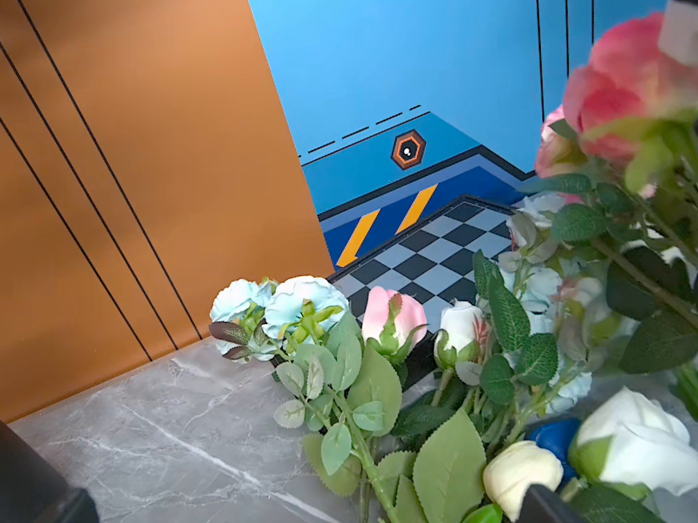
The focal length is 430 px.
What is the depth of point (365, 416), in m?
0.293
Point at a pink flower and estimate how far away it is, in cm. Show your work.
Position in the image: (411, 314)
Edges: (365, 312), (425, 326)
Size in pixels = sqrt((425 - 365)^2 + (326 - 312)^2) = 62 px
Physical size: about 5.1 cm
Depth = focal length * physical size / size in pixels = 430 * 5.1 / 62 = 35.4 cm
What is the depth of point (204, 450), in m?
0.410
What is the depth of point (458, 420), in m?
0.280
